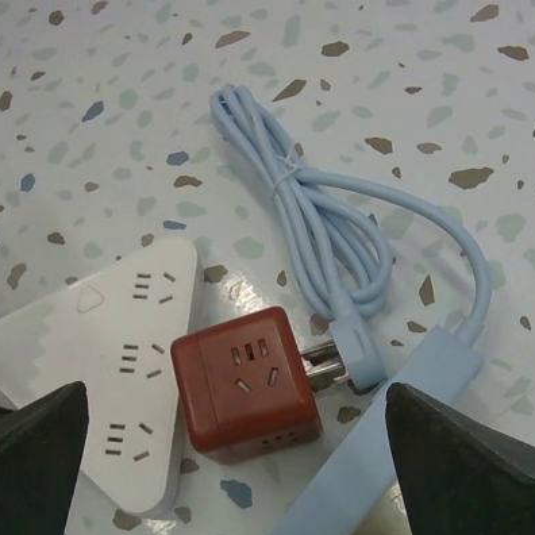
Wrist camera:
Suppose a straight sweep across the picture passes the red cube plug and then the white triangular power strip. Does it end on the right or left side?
left

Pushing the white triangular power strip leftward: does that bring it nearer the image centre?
no

